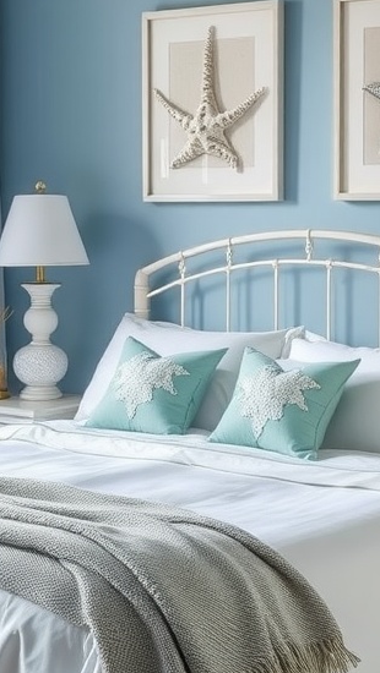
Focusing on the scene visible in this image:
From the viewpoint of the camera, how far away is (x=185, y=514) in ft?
10.1

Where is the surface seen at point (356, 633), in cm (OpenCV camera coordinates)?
(35, 62, 304)

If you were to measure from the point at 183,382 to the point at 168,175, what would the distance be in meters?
1.02

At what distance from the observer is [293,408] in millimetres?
3855

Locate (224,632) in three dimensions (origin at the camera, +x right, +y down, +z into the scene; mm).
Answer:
(65, 557, 2718)

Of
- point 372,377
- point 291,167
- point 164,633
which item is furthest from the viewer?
point 291,167

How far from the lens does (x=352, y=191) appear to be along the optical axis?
4504mm

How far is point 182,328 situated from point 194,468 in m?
0.95

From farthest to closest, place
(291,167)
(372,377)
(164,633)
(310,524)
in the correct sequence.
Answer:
(291,167) > (372,377) > (310,524) > (164,633)

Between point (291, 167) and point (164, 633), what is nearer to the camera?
point (164, 633)

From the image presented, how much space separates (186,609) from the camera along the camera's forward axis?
269cm

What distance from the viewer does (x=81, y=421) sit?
14.6 ft

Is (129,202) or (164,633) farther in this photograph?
(129,202)

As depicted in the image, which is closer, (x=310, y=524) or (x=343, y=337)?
(x=310, y=524)

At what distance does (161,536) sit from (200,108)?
2.25 m

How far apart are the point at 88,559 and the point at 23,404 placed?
2289 mm

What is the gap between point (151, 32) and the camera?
4.92m

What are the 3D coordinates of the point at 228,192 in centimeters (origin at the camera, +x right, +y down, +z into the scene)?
(13, -49, 479)

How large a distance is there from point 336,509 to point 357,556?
0.21 meters

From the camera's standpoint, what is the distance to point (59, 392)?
5218 millimetres

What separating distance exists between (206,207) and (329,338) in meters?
0.67

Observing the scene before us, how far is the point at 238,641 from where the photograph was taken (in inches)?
107

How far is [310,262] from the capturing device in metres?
4.58
